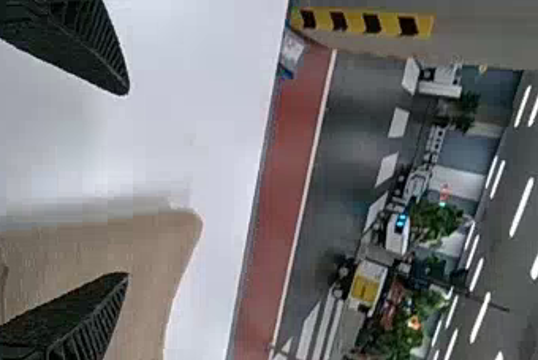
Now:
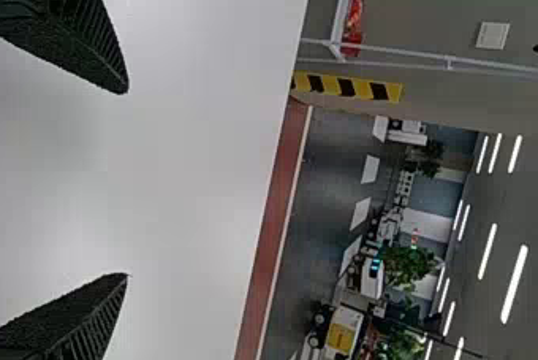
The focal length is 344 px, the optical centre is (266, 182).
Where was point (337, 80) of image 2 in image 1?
[362, 15]
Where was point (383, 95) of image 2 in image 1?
[412, 30]
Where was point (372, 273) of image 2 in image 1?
[398, 229]
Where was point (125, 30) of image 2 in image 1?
out of view
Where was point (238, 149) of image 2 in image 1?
[229, 31]
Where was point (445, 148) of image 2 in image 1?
[481, 101]
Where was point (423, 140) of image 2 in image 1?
[457, 92]
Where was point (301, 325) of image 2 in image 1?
[325, 277]
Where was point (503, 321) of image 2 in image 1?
[534, 276]
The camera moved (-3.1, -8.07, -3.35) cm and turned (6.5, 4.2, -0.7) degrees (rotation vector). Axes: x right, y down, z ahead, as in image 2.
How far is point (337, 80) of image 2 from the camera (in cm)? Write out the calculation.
Match in image 1: (362, 15)
Lens distortion: small
With the camera's turn undone = (362, 15) rotated by (-6.5, -4.2, 0.7) degrees = (333, 64)
Parallax in y = 64 - 80 = -16 px
Pixels from centre = 64 - 182 = -118 px
Depth = (focal length × move down - pixels from centre × move ahead) / parallax = (344 × (-8.07) - (-118) × (-3.35)) / (-16) = (-2776.08 - 395.3) / (-16) = -3171.38 / (-16) = 198.2 cm
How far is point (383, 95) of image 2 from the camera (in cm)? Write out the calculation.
Match in image 1: (412, 30)
Lens distortion: small
With the camera's turn undone = (412, 30) rotated by (-6.5, -4.2, 0.7) degrees = (379, 79)
Parallax in y = 79 - 95 = -16 px
Pixels from centre = 79 - 182 = -103 px
Depth = (focal length × move down - pixels from centre × move ahead) / parallax = (344 × (-8.07) - (-103) × (-3.35)) / (-16) = (-2776.08 - 345.05) / (-16) = -3121.13 / (-16) = 195.1 cm
